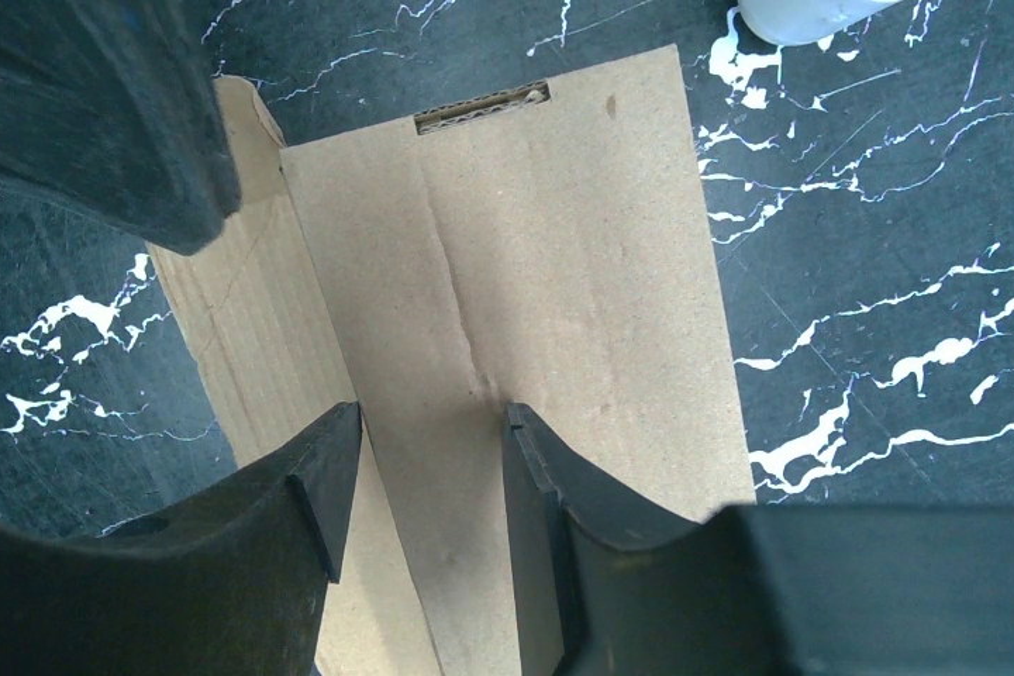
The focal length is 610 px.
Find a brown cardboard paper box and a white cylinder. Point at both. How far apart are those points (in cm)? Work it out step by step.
Brown cardboard paper box: pixel (509, 282), depth ≈ 14.1 cm
White cylinder: pixel (792, 27), depth ≈ 16.0 cm
Difference in the image plane ≈ 10.3 cm
Depth difference = 16.0 - 14.1 = 1.9 cm
Total distance = √(difference in the image plane² + depth difference²) = √(10.3² + 1.9²) = 10.5 cm
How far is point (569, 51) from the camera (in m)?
0.178
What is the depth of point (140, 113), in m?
0.087
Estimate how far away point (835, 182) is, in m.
0.191
